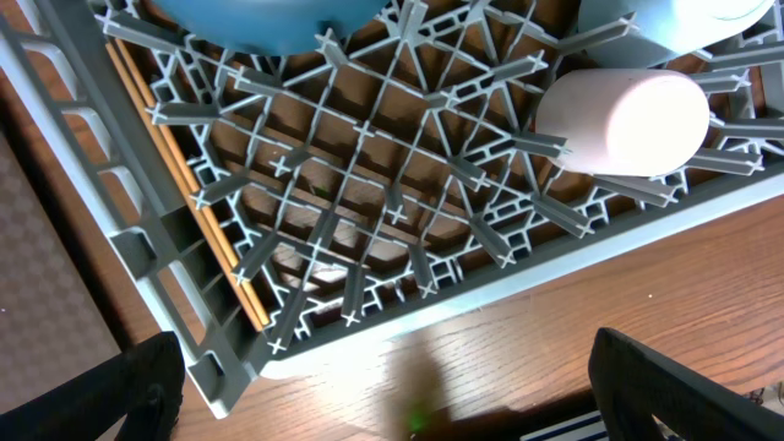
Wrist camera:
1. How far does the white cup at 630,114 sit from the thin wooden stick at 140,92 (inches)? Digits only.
12.7
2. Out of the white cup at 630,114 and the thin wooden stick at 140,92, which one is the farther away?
thin wooden stick
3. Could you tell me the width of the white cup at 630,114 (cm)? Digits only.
6.1
